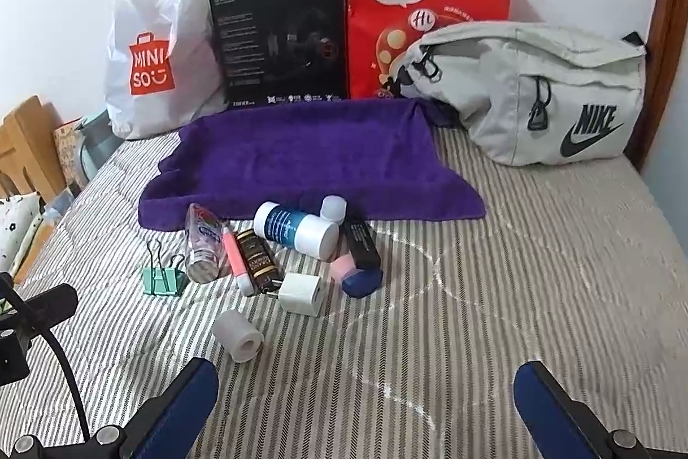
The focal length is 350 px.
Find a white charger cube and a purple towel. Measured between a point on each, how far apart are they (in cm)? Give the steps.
White charger cube: pixel (302, 294), depth ≈ 26.2 cm
Purple towel: pixel (315, 159), depth ≈ 41.3 cm
Gap across the image ≈ 15.1 cm
Depth gap = 41.3 - 26.2 = 15.1 cm
Total distance = √(gap across the image² + depth gap²) = √(15.1² + 15.1²) = 21.4 cm
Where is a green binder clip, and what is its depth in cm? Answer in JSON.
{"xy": [164, 280], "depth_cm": 28.9}
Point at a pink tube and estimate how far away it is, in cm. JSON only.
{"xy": [237, 258], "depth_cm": 30.0}
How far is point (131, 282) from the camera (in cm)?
30.5
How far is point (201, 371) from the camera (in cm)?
9.5
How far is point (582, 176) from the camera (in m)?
0.40
